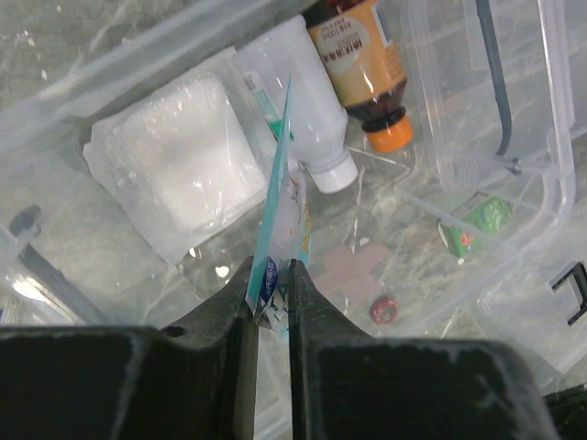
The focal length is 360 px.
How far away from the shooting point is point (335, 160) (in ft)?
0.728

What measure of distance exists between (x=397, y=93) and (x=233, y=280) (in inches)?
6.33

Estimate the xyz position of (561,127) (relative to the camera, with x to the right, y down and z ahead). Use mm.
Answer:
(120, -42, 158)

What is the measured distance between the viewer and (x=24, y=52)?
18.7 centimetres

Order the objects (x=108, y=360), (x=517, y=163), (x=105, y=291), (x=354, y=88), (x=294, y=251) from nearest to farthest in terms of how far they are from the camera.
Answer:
(x=108, y=360), (x=294, y=251), (x=517, y=163), (x=354, y=88), (x=105, y=291)

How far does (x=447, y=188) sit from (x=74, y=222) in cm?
28.1

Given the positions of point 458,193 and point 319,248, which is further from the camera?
point 458,193

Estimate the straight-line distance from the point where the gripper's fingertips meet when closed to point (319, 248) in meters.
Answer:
0.137

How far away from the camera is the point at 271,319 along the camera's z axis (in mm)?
130

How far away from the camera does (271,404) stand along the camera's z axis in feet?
1.080

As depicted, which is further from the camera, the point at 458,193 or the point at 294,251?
the point at 458,193

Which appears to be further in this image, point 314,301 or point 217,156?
point 217,156

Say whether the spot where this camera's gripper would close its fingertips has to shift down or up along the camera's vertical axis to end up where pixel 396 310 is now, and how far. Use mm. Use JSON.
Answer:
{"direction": "down", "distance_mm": 63}

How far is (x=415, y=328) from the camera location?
0.351 metres

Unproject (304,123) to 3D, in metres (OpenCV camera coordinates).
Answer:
(0.006, -0.056, 0.202)

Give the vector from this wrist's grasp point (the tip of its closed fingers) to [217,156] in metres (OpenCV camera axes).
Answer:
(-0.046, -0.059, 0.068)

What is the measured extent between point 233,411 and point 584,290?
47.7 cm

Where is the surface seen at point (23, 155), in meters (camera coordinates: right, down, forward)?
(-0.153, -0.038, 0.202)

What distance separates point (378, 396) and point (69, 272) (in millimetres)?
254

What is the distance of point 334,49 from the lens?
197 mm

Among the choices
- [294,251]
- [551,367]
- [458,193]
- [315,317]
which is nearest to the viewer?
[315,317]

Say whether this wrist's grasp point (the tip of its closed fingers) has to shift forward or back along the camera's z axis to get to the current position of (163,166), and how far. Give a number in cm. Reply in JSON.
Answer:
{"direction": "forward", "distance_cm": 6.0}

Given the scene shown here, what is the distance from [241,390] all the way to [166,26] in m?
0.201

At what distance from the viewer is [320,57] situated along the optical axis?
0.204m

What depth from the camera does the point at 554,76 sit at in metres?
0.146

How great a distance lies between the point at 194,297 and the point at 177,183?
0.094m

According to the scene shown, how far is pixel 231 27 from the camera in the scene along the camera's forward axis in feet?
0.697
